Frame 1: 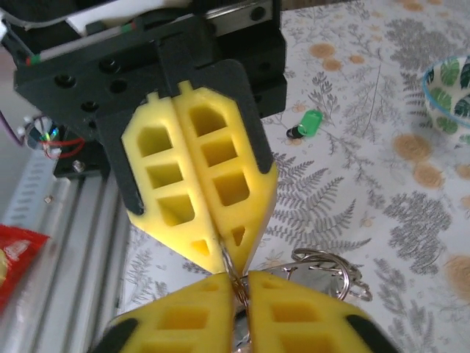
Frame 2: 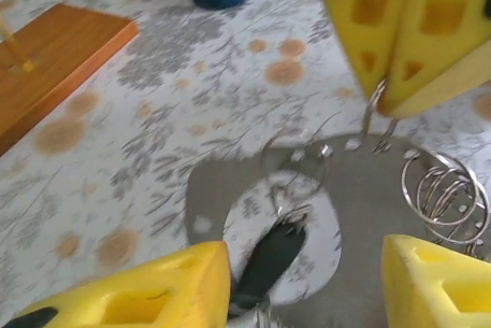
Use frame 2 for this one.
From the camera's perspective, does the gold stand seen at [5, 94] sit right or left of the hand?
Left
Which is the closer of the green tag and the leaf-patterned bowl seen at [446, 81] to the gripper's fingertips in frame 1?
The green tag
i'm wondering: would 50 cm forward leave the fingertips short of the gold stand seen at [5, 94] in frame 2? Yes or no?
No
